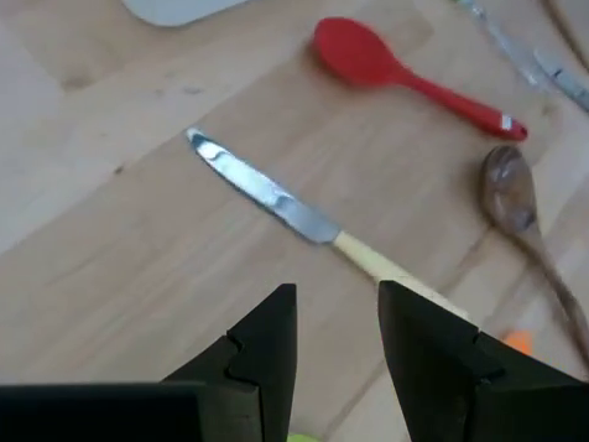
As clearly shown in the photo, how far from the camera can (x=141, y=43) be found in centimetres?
22.5

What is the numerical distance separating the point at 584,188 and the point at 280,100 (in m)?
0.30

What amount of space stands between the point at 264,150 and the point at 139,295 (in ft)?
0.36

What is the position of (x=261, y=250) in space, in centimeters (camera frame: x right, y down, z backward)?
(-1.9, 1.7, -23.4)

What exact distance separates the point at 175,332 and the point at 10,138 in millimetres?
125

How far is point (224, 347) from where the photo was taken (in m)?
0.07

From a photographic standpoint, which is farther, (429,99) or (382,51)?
(429,99)

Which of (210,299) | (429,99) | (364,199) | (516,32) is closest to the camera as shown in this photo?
(210,299)

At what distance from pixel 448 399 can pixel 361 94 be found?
0.24 meters

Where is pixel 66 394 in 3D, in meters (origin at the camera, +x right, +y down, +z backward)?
(-0.021, 0.016, -0.036)

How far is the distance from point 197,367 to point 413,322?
0.04 m

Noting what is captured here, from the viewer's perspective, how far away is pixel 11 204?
0.19 metres

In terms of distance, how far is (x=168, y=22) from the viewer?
230 mm

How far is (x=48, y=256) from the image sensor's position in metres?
0.19

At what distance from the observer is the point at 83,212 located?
0.20 metres

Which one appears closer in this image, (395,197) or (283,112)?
(283,112)

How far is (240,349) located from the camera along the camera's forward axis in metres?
0.07

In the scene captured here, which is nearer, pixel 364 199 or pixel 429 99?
pixel 364 199

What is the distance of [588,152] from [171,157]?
0.37 m

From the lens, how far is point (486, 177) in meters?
0.29

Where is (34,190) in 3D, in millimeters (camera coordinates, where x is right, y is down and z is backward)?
(-126, -15, -194)

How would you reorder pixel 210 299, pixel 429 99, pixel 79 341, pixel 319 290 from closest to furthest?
pixel 79 341 < pixel 210 299 < pixel 319 290 < pixel 429 99

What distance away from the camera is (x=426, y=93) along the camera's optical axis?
29.1 centimetres
